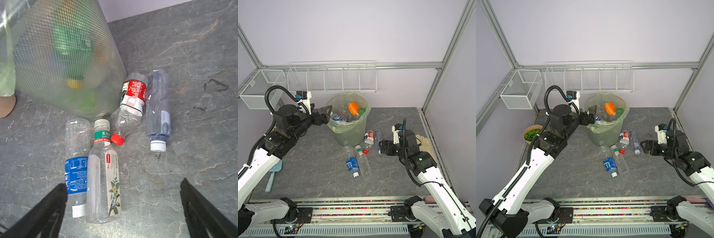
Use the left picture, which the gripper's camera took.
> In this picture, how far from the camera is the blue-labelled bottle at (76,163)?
30.9 cm
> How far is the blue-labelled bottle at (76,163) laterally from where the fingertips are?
10.6 cm to the left
